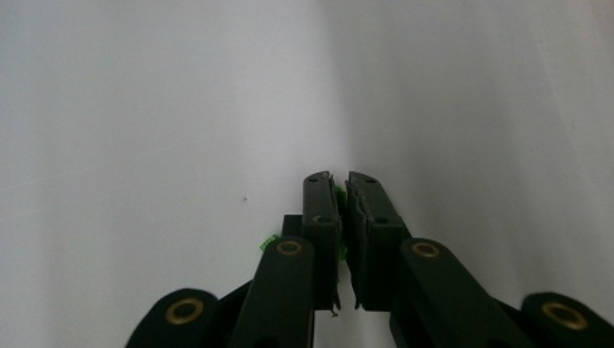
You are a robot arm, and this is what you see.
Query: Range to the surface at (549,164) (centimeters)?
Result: Estimated at 11.7 cm.
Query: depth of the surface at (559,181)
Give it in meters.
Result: Roughly 0.116 m.
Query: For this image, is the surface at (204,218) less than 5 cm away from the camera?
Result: no
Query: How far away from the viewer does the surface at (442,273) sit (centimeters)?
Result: Around 6.1 cm.
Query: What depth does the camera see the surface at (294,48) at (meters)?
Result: About 0.124 m.
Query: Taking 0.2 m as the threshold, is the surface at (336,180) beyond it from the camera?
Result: no
